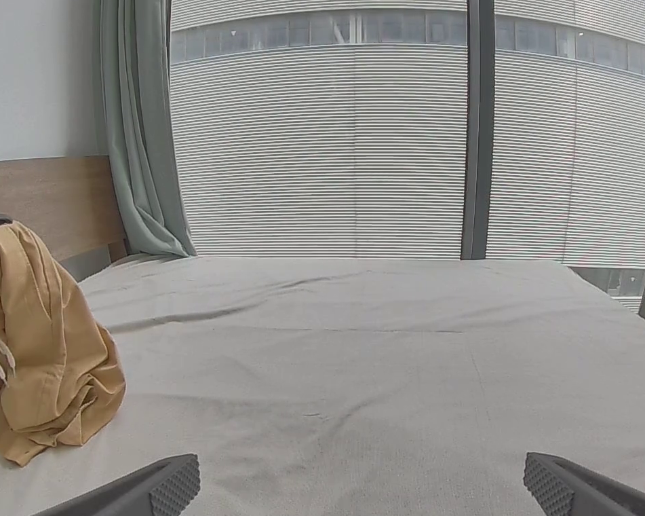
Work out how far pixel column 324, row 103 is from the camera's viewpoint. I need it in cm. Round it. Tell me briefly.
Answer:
In this image, the depth of pixel column 324, row 103 is roughly 145 cm.
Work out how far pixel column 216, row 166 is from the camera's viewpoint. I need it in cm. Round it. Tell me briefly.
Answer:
In this image, the depth of pixel column 216, row 166 is roughly 154 cm.
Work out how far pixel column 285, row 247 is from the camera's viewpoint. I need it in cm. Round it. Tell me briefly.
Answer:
In this image, the depth of pixel column 285, row 247 is roughly 159 cm.
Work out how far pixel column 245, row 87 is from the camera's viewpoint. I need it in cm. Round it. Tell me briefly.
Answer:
In this image, the depth of pixel column 245, row 87 is roughly 147 cm.
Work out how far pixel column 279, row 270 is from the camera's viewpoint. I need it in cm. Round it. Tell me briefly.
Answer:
In this image, the depth of pixel column 279, row 270 is roughly 131 cm.
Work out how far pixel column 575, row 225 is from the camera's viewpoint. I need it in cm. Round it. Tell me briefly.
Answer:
In this image, the depth of pixel column 575, row 225 is roughly 132 cm.
